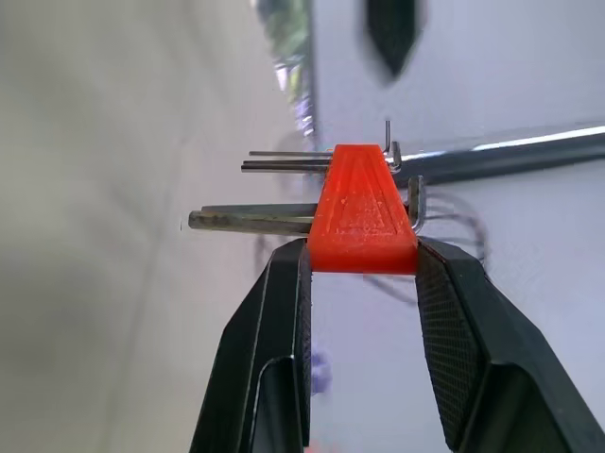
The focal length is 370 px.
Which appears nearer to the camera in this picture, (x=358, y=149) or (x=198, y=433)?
(x=198, y=433)

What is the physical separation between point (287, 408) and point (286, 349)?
0.037 ft

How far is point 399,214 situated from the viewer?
0.11 m

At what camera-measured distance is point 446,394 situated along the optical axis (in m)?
0.07

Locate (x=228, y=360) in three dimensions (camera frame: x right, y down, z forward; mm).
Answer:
(-12, 23, 62)

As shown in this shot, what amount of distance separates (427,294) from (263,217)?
2.22 inches

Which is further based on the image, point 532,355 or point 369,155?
point 369,155

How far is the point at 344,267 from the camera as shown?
9.9 centimetres

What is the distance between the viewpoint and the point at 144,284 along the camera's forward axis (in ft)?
0.80

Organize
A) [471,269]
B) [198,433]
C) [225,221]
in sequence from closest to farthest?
[198,433], [471,269], [225,221]

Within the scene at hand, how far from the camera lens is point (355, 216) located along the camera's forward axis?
0.349 feet

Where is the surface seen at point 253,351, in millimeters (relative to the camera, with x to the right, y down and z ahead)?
(-8, 21, 63)

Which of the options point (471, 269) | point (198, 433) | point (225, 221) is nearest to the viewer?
point (198, 433)

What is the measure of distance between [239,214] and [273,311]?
0.06 meters

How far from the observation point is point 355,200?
0.368ft

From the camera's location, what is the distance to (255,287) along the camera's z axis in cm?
7.5

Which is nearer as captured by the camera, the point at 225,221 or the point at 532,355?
the point at 532,355

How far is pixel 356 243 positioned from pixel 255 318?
0.04 metres

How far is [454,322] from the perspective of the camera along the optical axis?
0.07m

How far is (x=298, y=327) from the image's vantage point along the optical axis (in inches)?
2.60

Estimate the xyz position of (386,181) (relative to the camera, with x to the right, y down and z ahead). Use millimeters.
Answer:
(28, -14, 119)

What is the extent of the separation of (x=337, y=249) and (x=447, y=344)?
0.04 m
